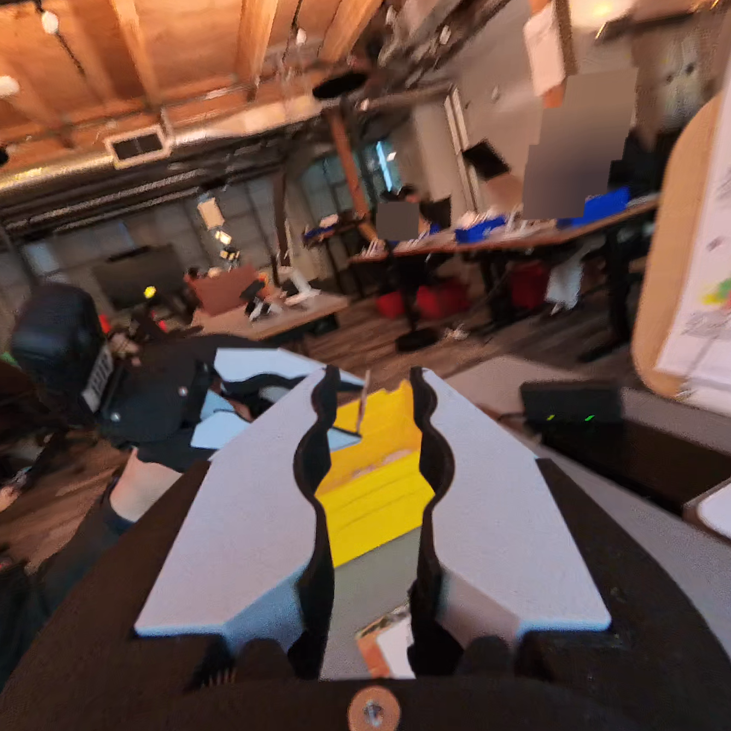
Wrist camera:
Seen from the camera, pixel (142, 585) lies at a depth of 0.07 metres.
Pixel (33, 561) lies at roughly 2.32 metres from the camera.
Taking depth into account, pixel (142, 585) and pixel (603, 349) are 2.70 metres apart.
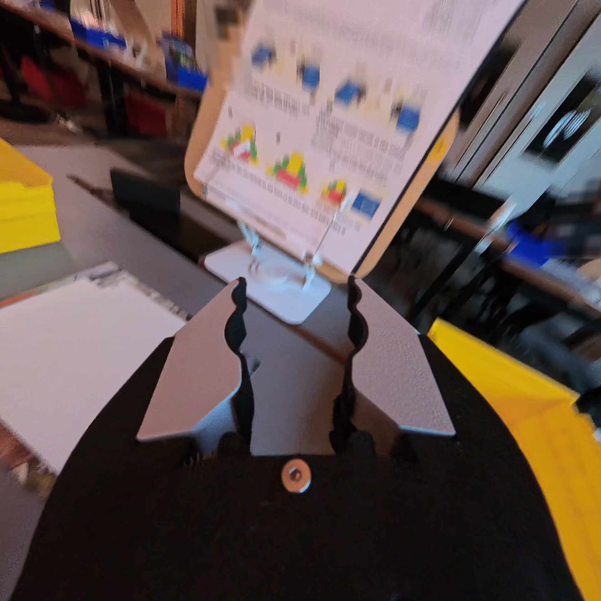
Seen from the camera, pixel (482, 152) lies at a depth of 3.29 metres.
Pixel (599, 585) lies at roughly 0.23 metres from the camera.
Taking depth into account, pixel (256, 23) and pixel (132, 28) are 2.43 metres apart.
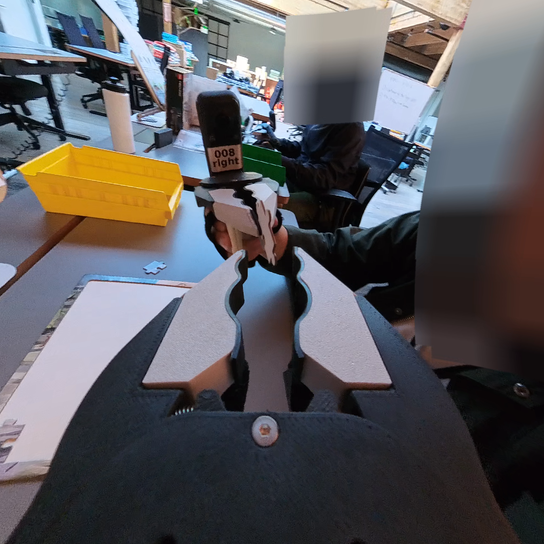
Seen from the camera, pixel (287, 458) lies at a depth of 0.05 metres.
Pixel (312, 153) lies at roughly 1.25 metres from the camera.
Taking depth into account, pixel (372, 154) and pixel (134, 394) are 1.61 metres apart.
